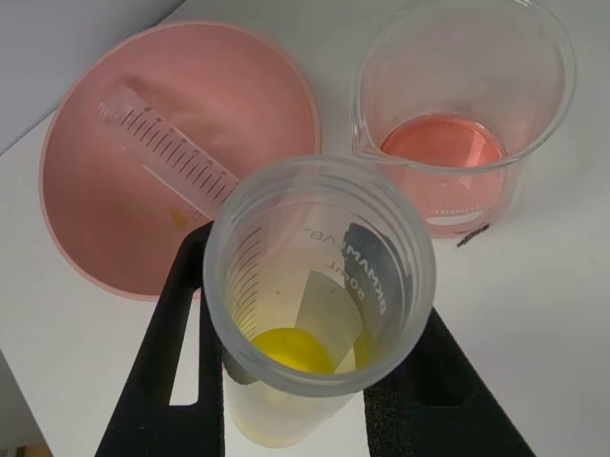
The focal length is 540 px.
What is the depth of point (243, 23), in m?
0.359
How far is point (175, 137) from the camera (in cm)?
29.4
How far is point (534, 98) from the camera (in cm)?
22.7
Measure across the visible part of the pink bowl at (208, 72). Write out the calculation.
Physical span ~ 14.9 cm
Edge pixels: (56, 242), (275, 46)
Span in pixels = sqrt((275 - 56)**2 + (242 - 46)**2) = 294 px
